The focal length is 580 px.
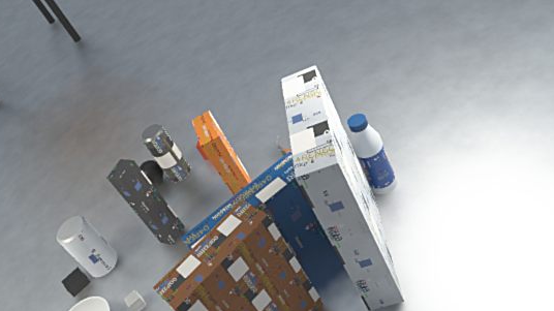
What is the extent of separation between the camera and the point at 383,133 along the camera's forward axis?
111.1 cm

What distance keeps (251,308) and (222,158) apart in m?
0.315

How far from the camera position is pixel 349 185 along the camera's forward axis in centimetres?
70.0

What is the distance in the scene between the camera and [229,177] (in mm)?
1056

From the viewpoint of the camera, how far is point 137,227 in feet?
3.933

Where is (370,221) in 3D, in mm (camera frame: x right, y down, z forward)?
(123, 88, 787)

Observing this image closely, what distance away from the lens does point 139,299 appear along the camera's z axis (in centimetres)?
101.8

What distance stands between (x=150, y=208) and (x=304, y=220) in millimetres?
305

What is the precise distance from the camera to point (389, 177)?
987 millimetres

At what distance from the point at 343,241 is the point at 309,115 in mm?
168

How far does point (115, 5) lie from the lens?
222.5 cm

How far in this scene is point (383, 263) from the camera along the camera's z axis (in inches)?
31.17

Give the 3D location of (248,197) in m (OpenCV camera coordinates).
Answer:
(-0.044, 0.066, 0.898)

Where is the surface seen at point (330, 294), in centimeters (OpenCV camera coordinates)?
(8.1, 21.4, 90.5)

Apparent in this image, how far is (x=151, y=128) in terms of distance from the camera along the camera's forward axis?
1195 millimetres

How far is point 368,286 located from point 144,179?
45.2cm
